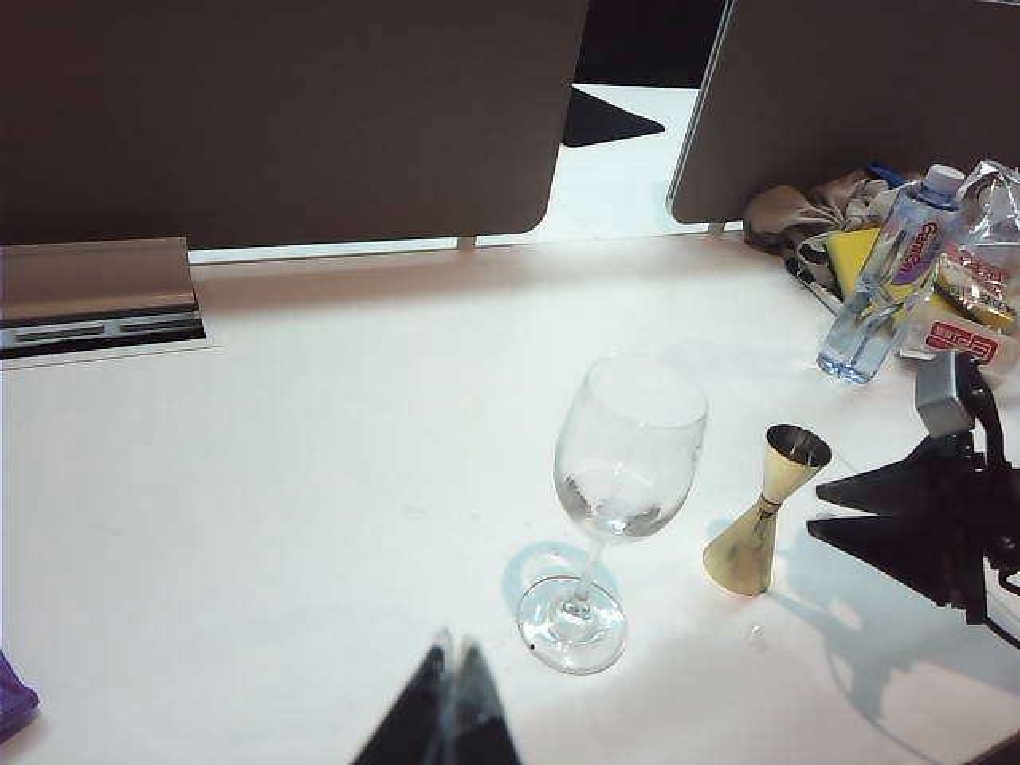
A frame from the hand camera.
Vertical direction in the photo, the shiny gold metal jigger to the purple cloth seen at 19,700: down.
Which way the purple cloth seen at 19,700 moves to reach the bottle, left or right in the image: right.
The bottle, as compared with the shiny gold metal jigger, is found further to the right in the image.
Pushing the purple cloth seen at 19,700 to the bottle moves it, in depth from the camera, farther
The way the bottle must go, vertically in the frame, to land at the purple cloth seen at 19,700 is down.
